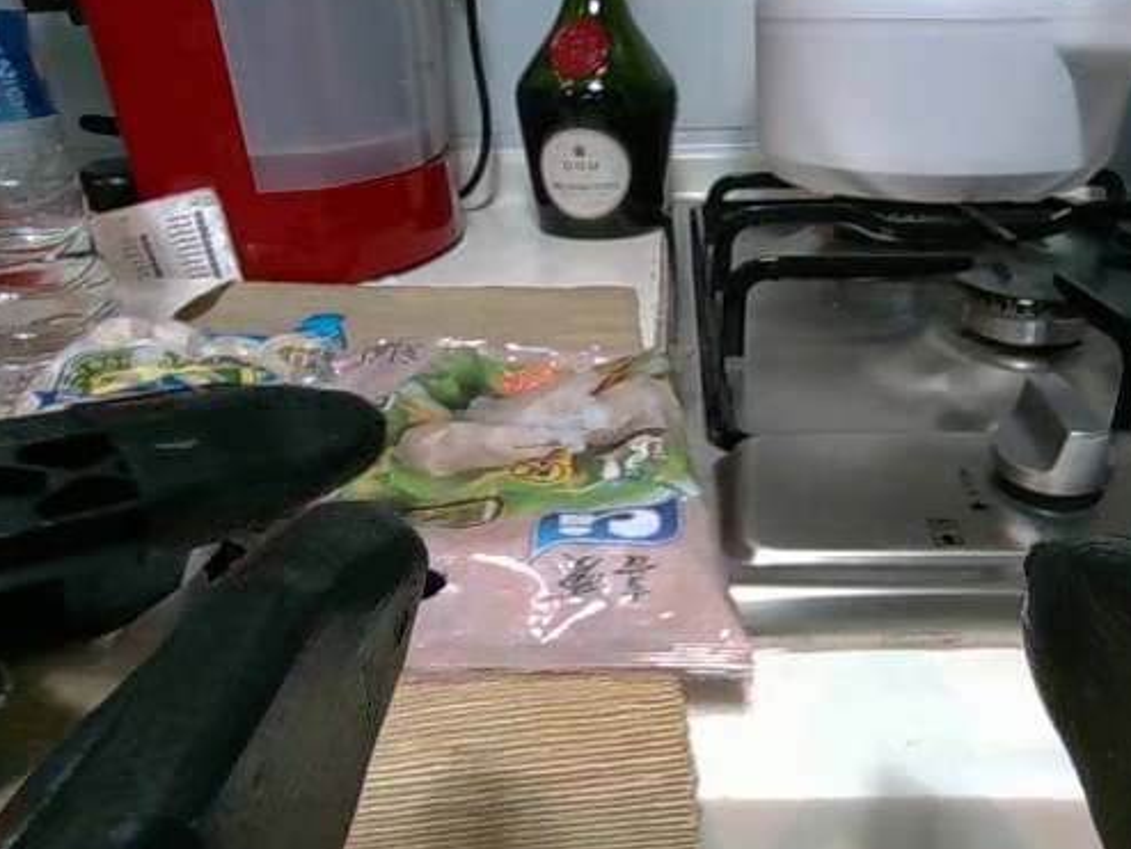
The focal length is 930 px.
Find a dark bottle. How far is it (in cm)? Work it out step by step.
Position in the image: (596, 92)
Edges: (518, 85), (674, 85)
Size in pixels = 674 - 518 = 156 px
Real size ≈ 9.4 cm
Depth = focal length × real size / size in pixels = 930 × 9.4 / 156 = 56.0 cm
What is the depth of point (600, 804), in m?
0.178
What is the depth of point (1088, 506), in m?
0.241
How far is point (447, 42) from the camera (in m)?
0.596
